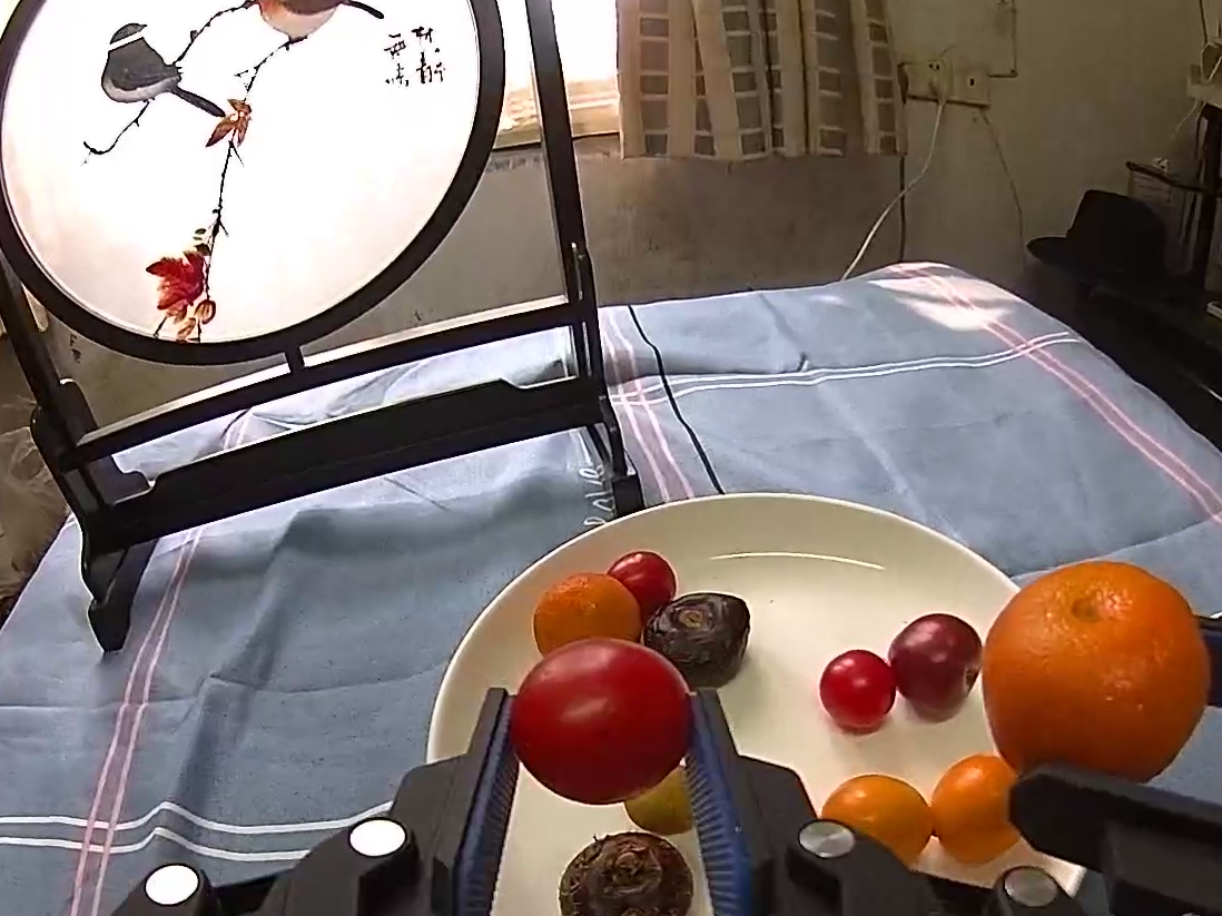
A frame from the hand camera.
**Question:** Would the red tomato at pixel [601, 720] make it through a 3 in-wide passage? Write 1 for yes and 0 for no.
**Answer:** 1

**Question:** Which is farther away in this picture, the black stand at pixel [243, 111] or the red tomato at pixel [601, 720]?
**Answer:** the black stand

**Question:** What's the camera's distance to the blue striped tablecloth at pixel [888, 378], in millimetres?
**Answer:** around 481 mm

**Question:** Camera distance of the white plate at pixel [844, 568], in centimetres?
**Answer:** around 31.3 cm

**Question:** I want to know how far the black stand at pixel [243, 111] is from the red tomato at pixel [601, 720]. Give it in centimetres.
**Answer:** around 35.2 cm

